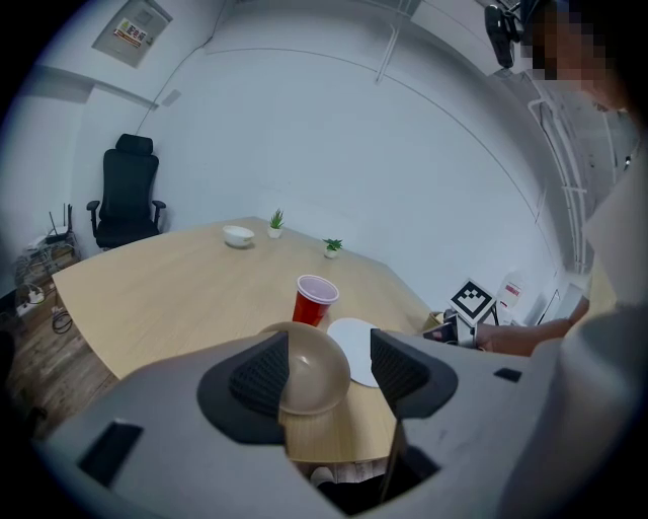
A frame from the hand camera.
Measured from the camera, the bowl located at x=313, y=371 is 19 cm away.
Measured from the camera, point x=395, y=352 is 6 cm away.
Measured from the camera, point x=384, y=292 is 58 cm away.
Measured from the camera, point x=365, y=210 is 102 cm away.
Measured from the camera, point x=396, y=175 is 95 cm away.
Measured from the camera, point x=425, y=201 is 100 cm away.
